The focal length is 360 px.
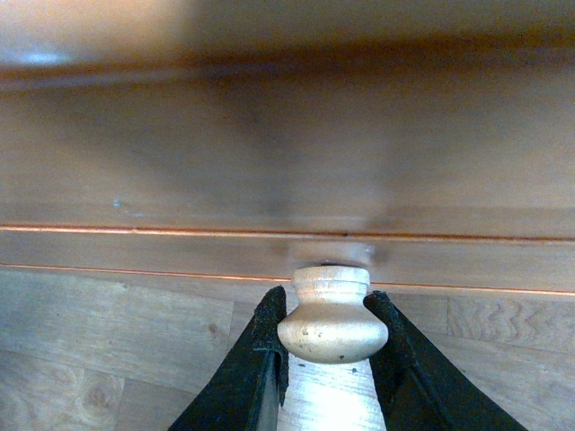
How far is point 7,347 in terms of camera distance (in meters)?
0.475

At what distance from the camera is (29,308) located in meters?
0.485

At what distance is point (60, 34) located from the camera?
0.082 feet

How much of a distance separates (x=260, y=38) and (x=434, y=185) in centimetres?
2.7

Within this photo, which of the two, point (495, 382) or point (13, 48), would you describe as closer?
point (13, 48)

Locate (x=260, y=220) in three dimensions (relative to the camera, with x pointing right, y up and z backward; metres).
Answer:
(-0.005, 0.000, -0.061)

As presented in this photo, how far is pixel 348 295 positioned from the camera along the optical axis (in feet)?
0.267

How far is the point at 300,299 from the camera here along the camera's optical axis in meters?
0.087

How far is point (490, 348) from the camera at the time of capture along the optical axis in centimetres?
36.3

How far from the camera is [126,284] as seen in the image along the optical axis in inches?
18.43

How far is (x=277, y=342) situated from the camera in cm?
7.6

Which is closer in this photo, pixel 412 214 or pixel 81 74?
pixel 81 74

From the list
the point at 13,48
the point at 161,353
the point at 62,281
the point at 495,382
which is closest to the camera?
the point at 13,48

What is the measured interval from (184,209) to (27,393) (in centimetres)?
55.1

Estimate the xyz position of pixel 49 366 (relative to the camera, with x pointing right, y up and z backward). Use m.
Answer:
(-0.306, -0.189, -0.456)

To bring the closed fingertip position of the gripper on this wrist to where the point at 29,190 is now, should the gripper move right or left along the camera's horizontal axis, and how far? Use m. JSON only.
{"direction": "left", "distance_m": 0.050}

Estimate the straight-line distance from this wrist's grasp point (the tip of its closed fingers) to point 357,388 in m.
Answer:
0.328

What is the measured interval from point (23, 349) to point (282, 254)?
545 millimetres

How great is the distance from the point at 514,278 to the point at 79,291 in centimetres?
52.1

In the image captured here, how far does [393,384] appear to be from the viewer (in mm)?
78

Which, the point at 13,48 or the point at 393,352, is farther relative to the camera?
the point at 393,352

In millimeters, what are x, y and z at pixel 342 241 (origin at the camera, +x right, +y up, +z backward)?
(10, -4, -68)

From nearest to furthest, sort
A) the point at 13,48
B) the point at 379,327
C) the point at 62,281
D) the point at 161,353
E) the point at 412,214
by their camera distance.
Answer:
the point at 13,48, the point at 412,214, the point at 379,327, the point at 161,353, the point at 62,281

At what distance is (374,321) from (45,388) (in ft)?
1.741

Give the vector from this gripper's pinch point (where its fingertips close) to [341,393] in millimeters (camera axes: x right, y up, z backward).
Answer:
(50, -164, -281)

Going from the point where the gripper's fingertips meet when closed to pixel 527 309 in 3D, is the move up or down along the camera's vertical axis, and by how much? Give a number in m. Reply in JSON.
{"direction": "down", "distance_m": 0.069}

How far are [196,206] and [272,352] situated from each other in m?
0.035
